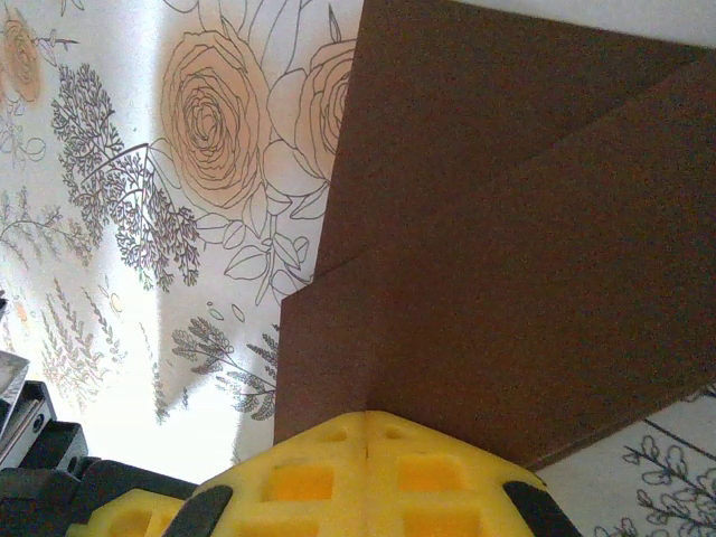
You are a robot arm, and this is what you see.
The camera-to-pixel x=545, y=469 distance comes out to 7.2cm.
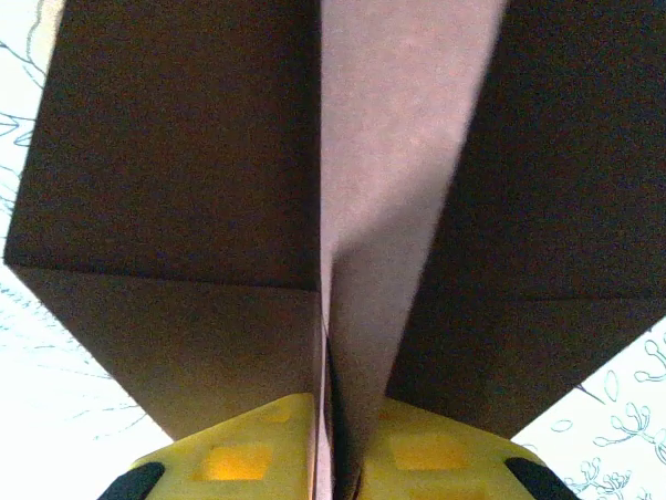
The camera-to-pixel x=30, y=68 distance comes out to 7.2cm.
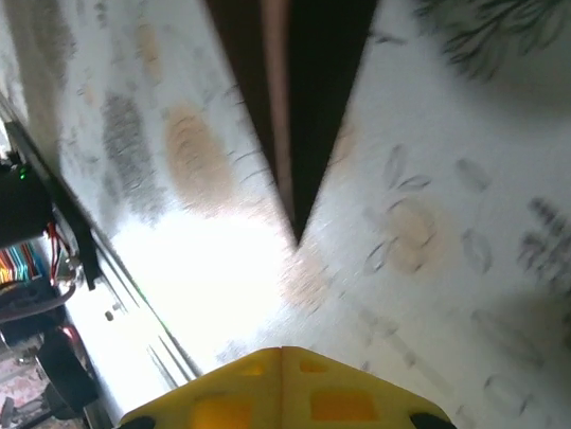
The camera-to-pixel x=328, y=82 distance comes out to 7.4cm.
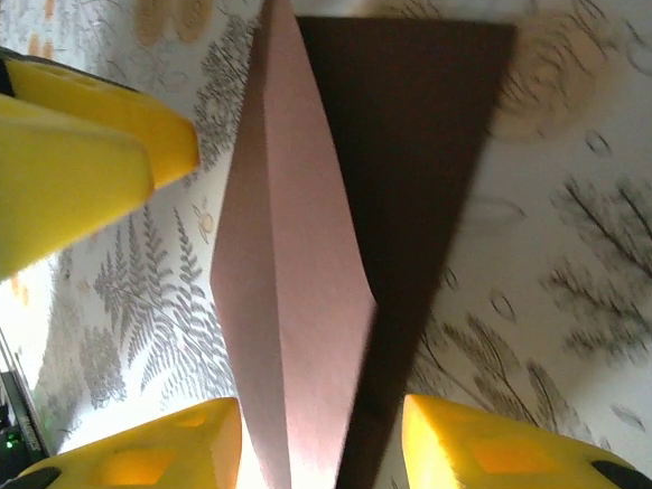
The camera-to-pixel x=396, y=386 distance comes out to 11.5cm.
